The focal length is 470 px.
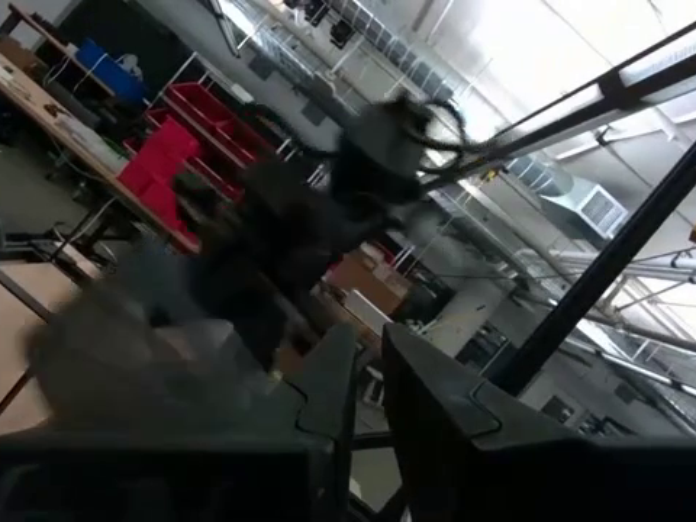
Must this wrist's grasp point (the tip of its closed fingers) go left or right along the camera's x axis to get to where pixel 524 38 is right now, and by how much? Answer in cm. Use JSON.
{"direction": "right", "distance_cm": 109.0}

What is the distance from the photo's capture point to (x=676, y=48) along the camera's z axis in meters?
1.460

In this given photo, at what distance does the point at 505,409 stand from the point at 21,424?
449 millimetres

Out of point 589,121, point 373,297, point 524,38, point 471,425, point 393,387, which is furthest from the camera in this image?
point 524,38

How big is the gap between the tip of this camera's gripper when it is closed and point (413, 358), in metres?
0.026

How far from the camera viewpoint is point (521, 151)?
2821 millimetres

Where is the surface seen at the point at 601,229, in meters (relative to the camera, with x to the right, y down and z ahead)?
(1.895, -0.233, 3.586)

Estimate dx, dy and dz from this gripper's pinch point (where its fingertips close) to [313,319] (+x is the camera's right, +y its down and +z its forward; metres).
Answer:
(-0.029, 0.020, 0.210)

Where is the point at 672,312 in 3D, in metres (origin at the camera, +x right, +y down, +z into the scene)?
(2.734, 0.436, 4.042)

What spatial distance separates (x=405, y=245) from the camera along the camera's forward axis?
4.619 m

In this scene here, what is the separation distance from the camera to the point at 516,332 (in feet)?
15.057

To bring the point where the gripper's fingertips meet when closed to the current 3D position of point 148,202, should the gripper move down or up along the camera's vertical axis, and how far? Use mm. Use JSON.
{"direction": "up", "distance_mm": 286}

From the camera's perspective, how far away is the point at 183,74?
432.9 centimetres

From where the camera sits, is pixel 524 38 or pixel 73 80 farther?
pixel 73 80

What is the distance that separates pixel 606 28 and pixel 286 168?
9.312ft

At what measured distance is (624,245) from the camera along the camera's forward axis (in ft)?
2.468

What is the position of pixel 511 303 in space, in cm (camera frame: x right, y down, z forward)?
(160.1, 42.2, 468.4)

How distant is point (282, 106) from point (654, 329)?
392.6 centimetres

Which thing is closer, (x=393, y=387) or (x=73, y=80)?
(x=393, y=387)

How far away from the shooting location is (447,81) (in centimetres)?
364.3

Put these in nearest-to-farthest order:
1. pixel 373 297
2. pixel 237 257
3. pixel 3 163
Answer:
1. pixel 237 257
2. pixel 373 297
3. pixel 3 163

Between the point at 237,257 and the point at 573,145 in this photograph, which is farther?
the point at 573,145

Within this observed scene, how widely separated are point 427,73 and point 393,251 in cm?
165.1

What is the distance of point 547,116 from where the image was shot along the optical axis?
232.6 centimetres

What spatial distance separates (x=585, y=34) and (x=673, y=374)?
10.810 ft

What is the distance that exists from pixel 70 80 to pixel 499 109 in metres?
3.487

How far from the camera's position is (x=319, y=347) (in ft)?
0.291
